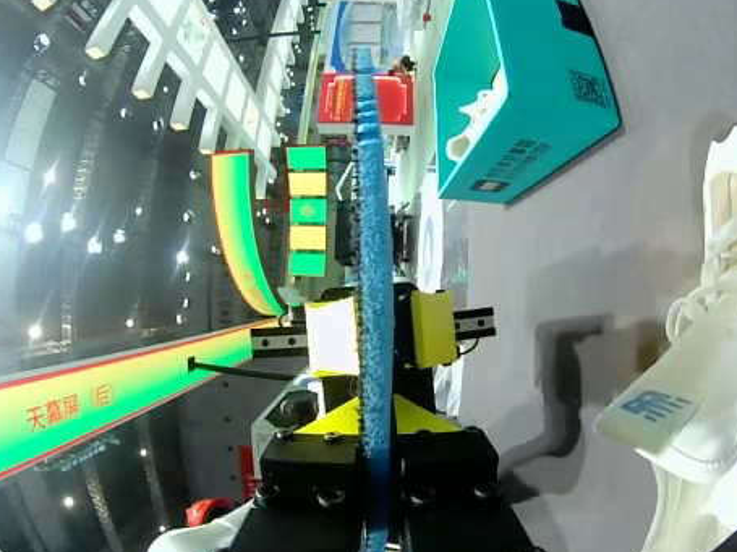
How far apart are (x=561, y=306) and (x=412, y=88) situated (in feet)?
24.91

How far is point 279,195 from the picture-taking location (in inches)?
312.93

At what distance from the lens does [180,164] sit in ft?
20.42

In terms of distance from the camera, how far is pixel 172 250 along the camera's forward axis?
6288mm

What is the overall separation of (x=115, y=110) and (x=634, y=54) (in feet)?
22.24

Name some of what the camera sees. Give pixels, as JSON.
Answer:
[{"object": "insole", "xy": [374, 225]}, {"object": "shoe", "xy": [734, 340]}]

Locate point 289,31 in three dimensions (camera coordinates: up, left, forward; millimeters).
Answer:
(6588, 2195, 7403)

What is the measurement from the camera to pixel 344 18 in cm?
674.3

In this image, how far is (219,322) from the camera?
25.704ft

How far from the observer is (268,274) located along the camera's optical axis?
800.2 centimetres

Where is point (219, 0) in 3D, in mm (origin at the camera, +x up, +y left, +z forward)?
(6627, 3669, 5718)

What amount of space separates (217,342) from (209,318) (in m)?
0.68

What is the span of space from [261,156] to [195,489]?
8369 millimetres

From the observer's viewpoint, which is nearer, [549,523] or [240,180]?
[549,523]

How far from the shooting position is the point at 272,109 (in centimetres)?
791.7

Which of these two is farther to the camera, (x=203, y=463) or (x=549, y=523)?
(x=203, y=463)

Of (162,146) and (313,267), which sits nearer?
(162,146)

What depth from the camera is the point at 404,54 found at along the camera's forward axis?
6629mm
